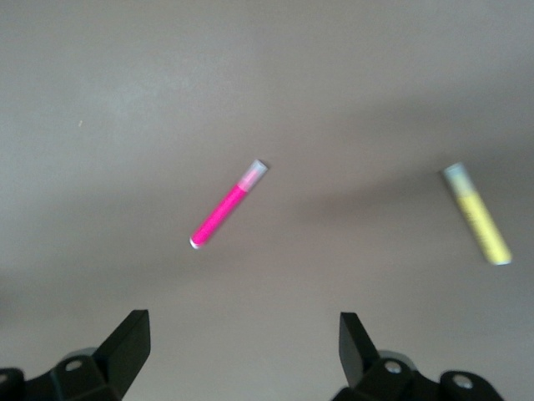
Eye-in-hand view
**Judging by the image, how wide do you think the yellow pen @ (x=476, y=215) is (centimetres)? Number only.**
2.5

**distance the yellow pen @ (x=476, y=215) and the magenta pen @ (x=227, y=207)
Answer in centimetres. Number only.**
28.1

